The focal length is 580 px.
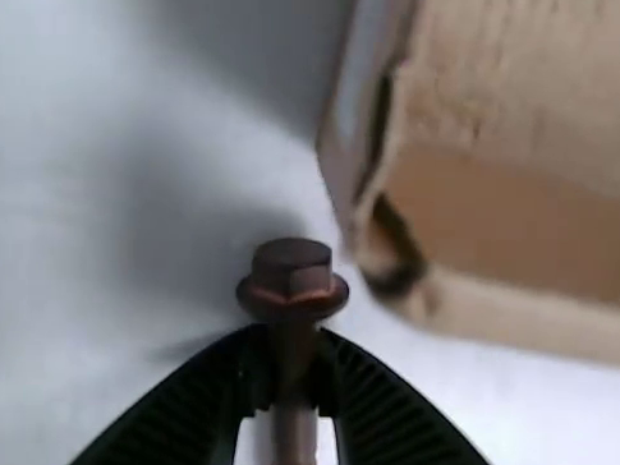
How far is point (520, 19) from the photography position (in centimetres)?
11.1

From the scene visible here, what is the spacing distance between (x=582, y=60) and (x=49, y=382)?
5.00 inches

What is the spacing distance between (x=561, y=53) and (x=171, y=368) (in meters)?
0.10

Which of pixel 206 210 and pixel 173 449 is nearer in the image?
pixel 173 449

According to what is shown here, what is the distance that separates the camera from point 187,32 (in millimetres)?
106

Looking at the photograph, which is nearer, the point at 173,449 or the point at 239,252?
the point at 173,449

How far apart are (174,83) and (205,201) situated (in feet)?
0.07

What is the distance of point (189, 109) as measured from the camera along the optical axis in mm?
110

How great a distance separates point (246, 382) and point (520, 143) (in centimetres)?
7.2

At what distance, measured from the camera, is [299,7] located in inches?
4.17

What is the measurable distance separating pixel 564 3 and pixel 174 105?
7.5 cm

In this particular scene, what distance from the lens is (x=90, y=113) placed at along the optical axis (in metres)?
0.11

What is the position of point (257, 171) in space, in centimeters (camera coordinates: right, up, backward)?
(-1.0, 1.2, -11.3)

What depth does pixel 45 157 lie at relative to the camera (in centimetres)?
11.1

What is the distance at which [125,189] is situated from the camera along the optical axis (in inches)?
4.46

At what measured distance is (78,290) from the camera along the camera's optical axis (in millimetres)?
118

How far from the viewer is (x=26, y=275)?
0.12m

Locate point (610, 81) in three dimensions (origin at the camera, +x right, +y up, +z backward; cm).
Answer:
(5.9, 2.9, -11.4)

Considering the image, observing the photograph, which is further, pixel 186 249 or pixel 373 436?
pixel 186 249

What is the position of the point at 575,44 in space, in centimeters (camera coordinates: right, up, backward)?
(5.1, 3.6, -11.2)

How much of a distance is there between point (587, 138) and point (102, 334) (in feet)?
0.35
